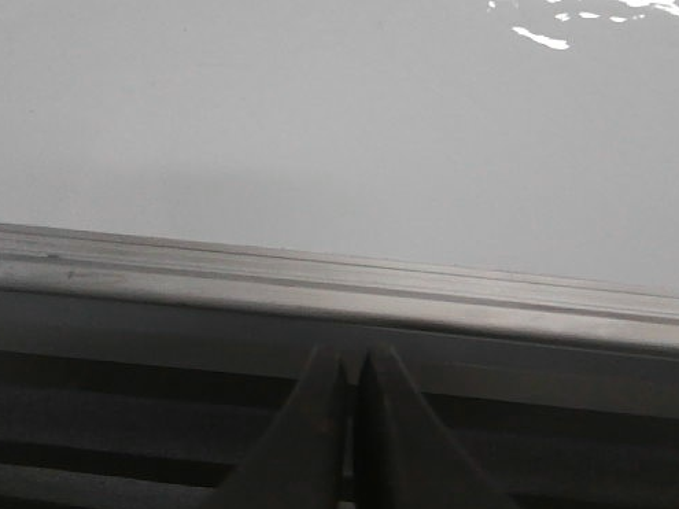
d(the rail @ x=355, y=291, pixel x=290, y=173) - 4.3 cm
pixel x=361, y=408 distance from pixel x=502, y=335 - 10.8 cm
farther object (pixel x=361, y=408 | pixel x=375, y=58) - Pixel x=375, y=58
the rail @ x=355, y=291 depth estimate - 20.3 cm
